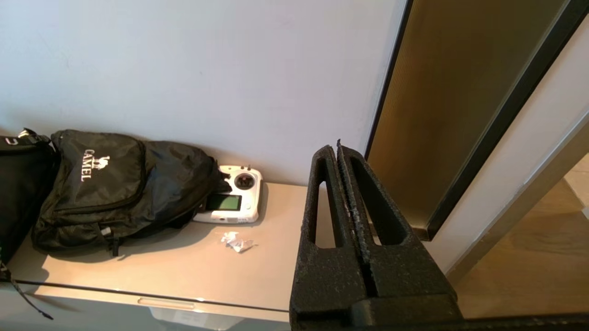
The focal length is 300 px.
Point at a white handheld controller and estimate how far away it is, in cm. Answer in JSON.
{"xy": [230, 207], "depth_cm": 71.6}
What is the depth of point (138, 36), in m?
0.565
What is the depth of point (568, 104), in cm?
56.5
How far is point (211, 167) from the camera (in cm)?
72.7
